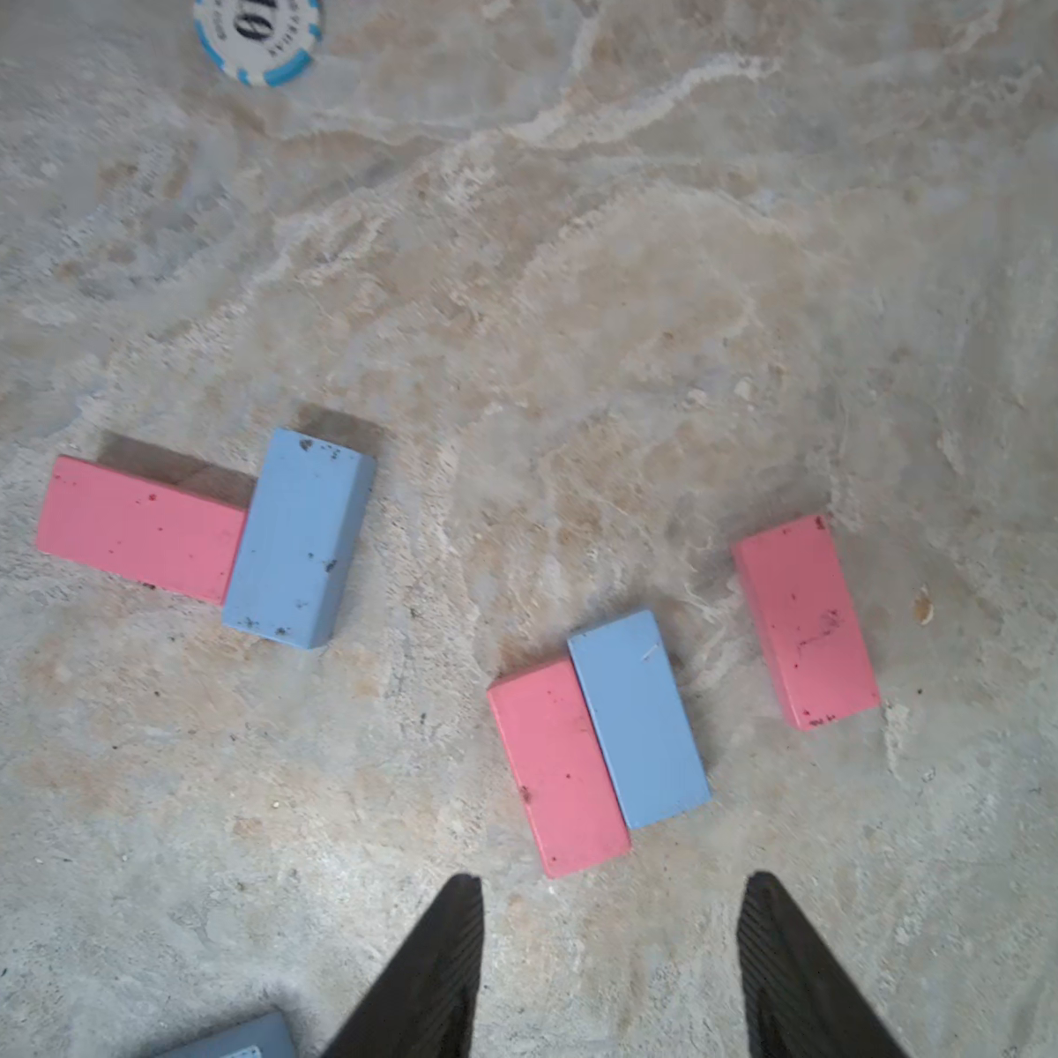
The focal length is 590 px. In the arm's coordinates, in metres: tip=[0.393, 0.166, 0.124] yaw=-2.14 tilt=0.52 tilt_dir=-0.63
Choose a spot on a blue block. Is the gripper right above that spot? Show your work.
Blue block: at (622, 663)
Spot straight below the gripper: (599, 747)
Error right in the picture ~ 0.007 m
Error up in the picture ~ 0.025 m
Picture right, in the arm's axes = (cos(yaw), sin(yaw)) = (cos(-2.14), sin(-2.14)) = (-0.539, -0.842)
Picture up, in the arm's axes = (-sin(yaw), cos(yaw)) = (0.842, -0.539)
Move = error right * picture right + error up * picture up = 0.007 * (-0.539, -0.842) + 0.025 * (0.842, -0.539) = (0.017, -0.019) m
Target = tip + move = (0.393, 0.166) + (0.017, -0.019) = (0.410, 0.147) m
Length of the move = sqrt(0.017**2 + (-0.019)**2) = 0.025 m
Lined up (within 0.02 m)? 0.025 >= 0.02, so no
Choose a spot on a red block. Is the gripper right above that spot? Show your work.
Red block: at (539, 707)
Spot straight below the gripper: (599, 747)
Error right in the picture ~ -0.019 m
Error up in the picture ~ 0.011 m
Picture right, in the arm's axes = (cos(yaw), sin(yaw)) = (cos(-2.14), sin(-2.14)) = (-0.539, -0.842)
Picture up, in the arm's axes = (-sin(yaw), cos(yaw)) = (0.842, -0.539)
Move = error right * picture right + error up * picture up = -0.019 * (-0.539, -0.842) + 0.011 * (0.842, -0.539) = (0.020, 0.010) m
Target = tip + move = (0.393, 0.166) + (0.020, 0.010) = (0.413, 0.176) m
Length of the move = sqrt(0.020**2 + 0.010**2) = 0.022 m
Lined up (within 0.02 m)? 0.022 >= 0.02, so no
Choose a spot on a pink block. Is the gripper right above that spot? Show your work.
Pink block: at (145, 531)
Spot straight below the gripper: (599, 747)
Error right in the picture ~ -0.141 m
Error up in the picture ~ 0.063 m
Picture right, in the arm's axes = (cos(yaw), sin(yaw)) = (cos(-2.14), sin(-2.14)) = (-0.539, -0.842)
Picture up, in the arm's axes = (-sin(yaw), cos(yaw)) = (0.842, -0.539)
Move = error right * picture right + error up * picture up = -0.141 * (-0.539, -0.842) + 0.063 * (0.842, -0.539) = (0.129, 0.085) m
Target = tip + move = (0.393, 0.166) + (0.129, 0.085) = (0.522, 0.251) m
Length of the move = sqrt(0.129**2 + 0.085**2) = 0.154 m
Lined up (within 0.02 m)? 0.154 >= 0.02, so no
